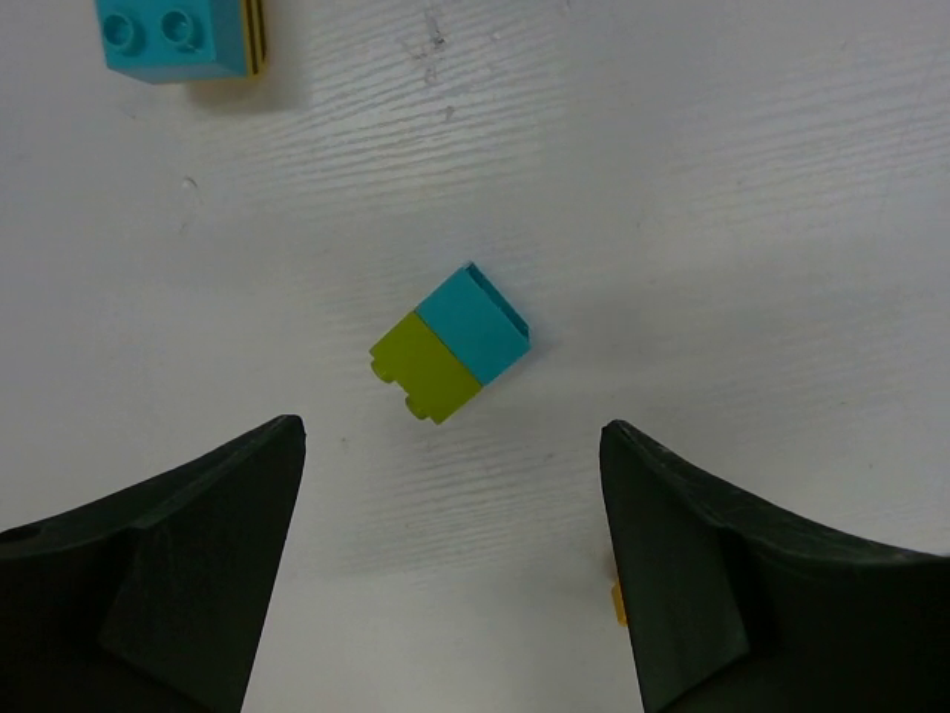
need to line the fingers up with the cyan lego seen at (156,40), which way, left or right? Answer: Should be left.
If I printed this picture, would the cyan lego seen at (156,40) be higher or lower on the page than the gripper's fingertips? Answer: The cyan lego seen at (156,40) is higher in the picture.
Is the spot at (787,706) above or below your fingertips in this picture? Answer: In the picture, the spot at (787,706) is below the fingertips.
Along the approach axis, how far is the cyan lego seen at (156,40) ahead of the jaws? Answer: The cyan lego seen at (156,40) is 7.9 centimeters ahead.
